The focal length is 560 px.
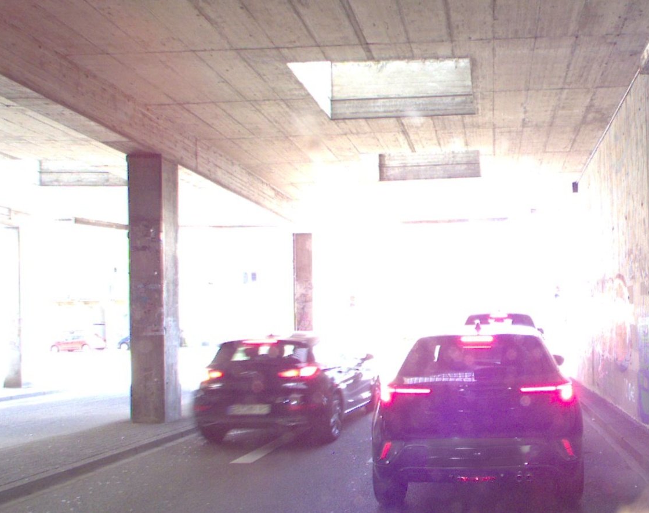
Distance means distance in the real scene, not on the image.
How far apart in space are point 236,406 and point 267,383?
1.38 ft

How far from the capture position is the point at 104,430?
9.06 m

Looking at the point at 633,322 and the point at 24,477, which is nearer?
the point at 24,477

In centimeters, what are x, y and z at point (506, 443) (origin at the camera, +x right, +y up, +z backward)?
(134, -136, -387)

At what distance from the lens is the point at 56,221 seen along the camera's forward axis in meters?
20.3

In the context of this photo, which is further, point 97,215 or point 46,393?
point 97,215

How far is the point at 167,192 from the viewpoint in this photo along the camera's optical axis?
10.0 m

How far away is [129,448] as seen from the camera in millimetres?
7628

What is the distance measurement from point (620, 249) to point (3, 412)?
12.4 metres

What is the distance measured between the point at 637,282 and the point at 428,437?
15.5 ft

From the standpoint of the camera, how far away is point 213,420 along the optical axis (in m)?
7.18

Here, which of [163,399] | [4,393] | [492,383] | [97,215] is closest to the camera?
[492,383]

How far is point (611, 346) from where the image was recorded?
8.91 metres

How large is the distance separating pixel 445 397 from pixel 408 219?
1353 centimetres

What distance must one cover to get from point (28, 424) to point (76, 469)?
16.3ft

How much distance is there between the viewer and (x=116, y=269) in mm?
56324

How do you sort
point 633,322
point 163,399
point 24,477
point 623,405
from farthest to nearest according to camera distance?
1. point 163,399
2. point 623,405
3. point 633,322
4. point 24,477

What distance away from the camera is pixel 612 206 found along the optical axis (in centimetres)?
884

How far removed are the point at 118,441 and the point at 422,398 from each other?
510 cm

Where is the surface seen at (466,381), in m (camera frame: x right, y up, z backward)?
(1.05, -0.90, -3.98)

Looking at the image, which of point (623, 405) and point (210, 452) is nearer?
point (210, 452)

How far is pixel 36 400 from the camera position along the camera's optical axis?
53.1 ft

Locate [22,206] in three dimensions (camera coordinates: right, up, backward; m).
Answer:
(-7.36, 1.13, -18.26)
